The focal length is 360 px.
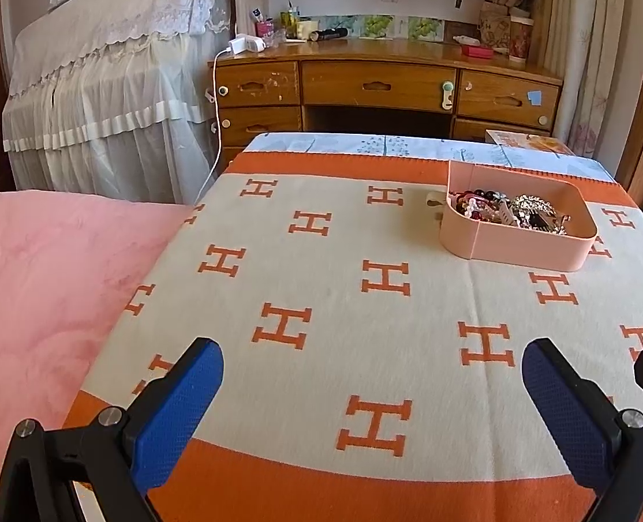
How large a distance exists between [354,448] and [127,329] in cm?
23.5

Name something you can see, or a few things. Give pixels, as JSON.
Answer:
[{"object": "pink quilted bed cover", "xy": [13, 300]}]

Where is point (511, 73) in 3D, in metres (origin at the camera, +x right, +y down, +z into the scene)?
(0.549, -0.558, 0.837)

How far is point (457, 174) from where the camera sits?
41.8 cm

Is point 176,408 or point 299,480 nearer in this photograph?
point 176,408

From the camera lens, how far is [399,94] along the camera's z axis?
98.8cm

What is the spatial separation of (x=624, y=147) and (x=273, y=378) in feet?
3.447

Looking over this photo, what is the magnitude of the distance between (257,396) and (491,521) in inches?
7.41

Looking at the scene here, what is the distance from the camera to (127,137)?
3.942 feet

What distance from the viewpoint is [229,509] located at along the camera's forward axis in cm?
18.8

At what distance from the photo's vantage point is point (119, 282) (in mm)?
550

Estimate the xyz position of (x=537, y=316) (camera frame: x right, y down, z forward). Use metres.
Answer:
(0.195, 0.054, 0.280)

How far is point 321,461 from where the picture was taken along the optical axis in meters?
0.213

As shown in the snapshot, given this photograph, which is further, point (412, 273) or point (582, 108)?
point (582, 108)

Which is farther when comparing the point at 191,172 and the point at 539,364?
the point at 191,172

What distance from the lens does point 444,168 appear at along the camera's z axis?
1.617 feet

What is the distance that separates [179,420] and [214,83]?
115.5 centimetres

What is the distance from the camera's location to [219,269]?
14.27 inches
